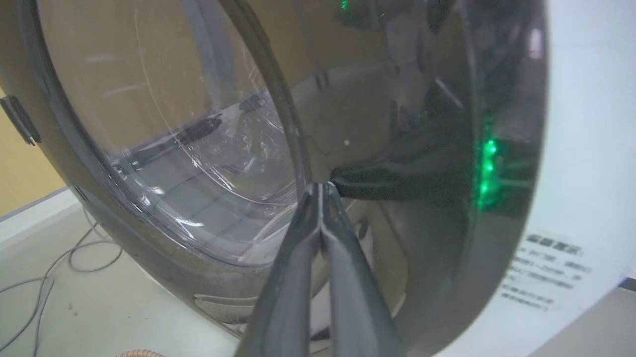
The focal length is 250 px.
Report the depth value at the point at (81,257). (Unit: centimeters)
67.0 cm
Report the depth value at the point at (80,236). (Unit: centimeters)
73.2 cm
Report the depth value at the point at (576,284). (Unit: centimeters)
10.4 cm
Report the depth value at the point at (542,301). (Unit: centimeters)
11.7 cm
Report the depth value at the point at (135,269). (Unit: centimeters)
63.9 cm
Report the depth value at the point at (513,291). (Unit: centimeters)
12.1 cm
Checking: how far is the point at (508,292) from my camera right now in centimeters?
12.3 cm
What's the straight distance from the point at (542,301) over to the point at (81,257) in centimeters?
97.7 cm
